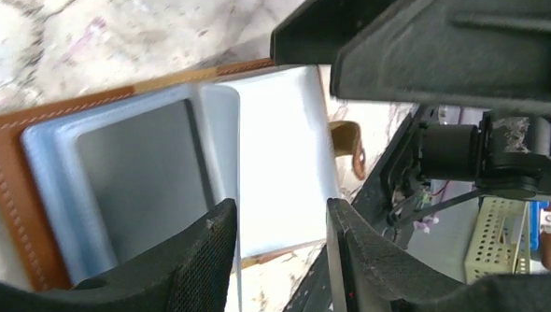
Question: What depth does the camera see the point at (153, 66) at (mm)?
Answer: Approximately 173 mm.

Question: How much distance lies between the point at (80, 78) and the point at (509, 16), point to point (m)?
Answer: Best guess: 0.141 m.

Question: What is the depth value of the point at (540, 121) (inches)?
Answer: Its depth is about 14.0 in.

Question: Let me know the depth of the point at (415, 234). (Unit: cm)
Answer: Roughly 47.2 cm.

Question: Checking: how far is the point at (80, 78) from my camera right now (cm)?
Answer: I'd estimate 14.9 cm.

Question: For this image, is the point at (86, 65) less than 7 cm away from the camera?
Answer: no

